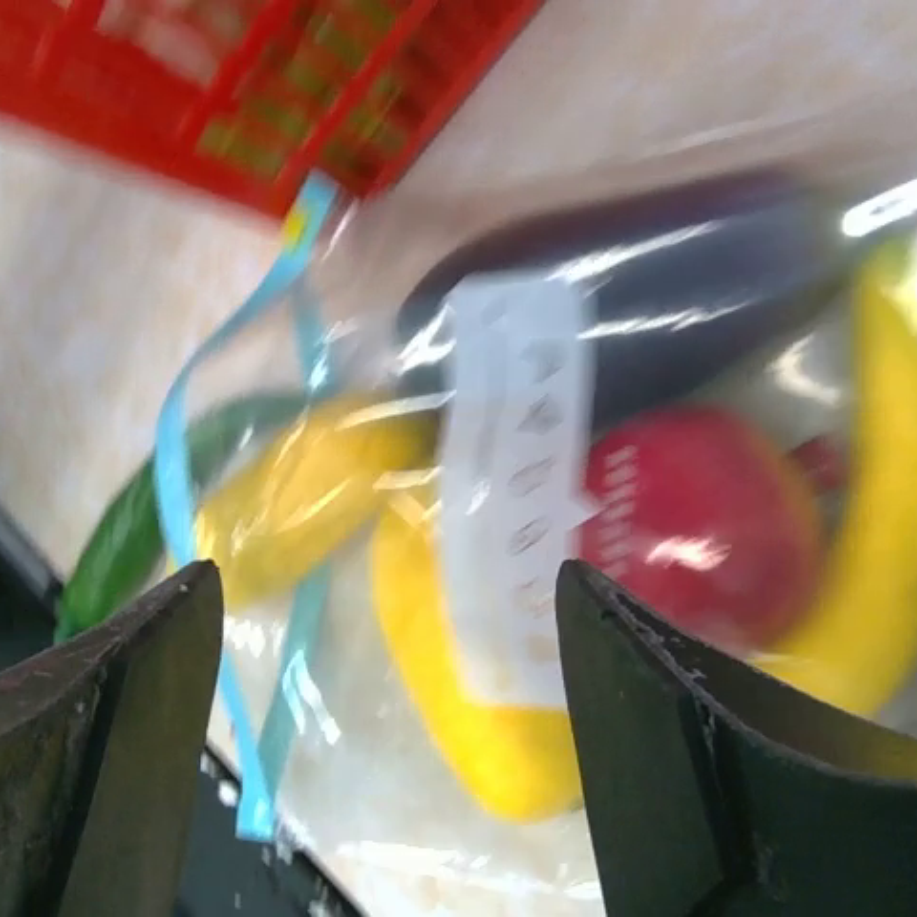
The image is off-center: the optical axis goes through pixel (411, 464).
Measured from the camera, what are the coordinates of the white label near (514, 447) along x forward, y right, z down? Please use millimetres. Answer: (221, 28, -4)
